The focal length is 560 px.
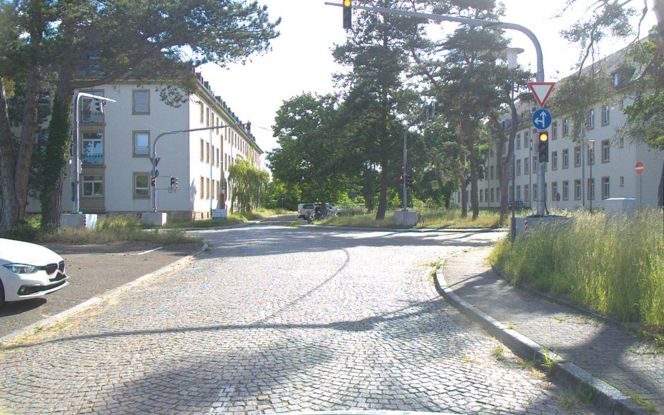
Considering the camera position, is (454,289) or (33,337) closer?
(33,337)

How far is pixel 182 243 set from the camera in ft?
69.0

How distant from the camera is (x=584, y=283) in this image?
807 centimetres

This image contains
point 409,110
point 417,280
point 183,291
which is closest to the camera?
point 183,291

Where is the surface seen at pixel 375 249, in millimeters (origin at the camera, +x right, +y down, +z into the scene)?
(1350, 1532, 19800)

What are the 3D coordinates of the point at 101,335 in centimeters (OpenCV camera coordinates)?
(-292, 155, 692)

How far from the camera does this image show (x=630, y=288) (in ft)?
24.2

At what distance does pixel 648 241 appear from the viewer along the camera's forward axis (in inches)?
292

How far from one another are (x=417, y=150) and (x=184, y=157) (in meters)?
20.2

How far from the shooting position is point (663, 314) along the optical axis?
244 inches

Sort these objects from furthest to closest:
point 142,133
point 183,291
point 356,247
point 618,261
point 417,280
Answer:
point 142,133
point 356,247
point 417,280
point 183,291
point 618,261

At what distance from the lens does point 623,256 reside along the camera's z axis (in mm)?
7695

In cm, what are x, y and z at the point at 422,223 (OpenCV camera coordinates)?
(583, 129, 3828)

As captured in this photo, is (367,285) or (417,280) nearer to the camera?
(367,285)

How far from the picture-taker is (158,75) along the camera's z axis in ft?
62.9

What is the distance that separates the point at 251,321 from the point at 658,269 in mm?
5193

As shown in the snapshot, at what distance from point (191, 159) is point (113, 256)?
33695 millimetres

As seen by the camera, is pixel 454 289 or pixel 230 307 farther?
pixel 454 289

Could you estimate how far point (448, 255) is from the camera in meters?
17.1

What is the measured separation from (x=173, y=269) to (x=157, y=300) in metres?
5.32

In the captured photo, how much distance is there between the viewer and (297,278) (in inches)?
464

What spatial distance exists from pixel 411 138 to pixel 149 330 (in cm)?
3545

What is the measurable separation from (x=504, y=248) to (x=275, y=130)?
150 feet
